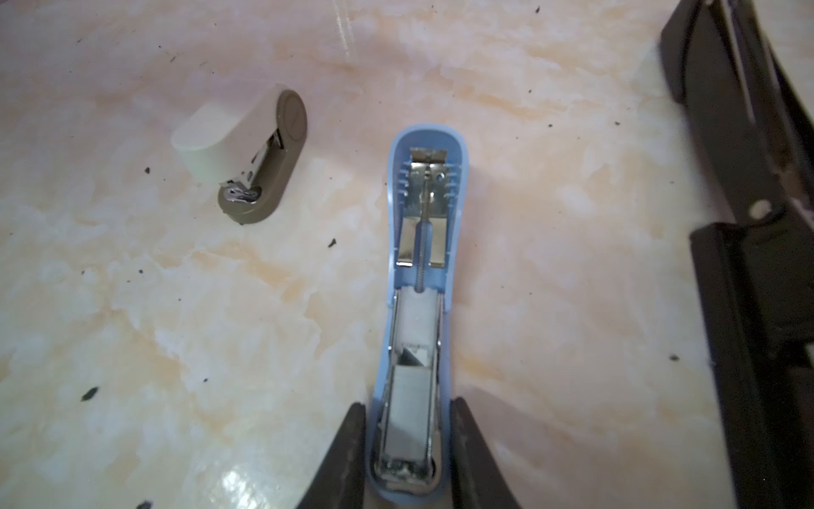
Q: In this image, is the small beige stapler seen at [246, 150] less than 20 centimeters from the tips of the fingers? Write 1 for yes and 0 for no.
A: 1
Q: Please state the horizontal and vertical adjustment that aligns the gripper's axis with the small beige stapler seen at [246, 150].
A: left: 6.5 centimeters, up: 7.0 centimeters
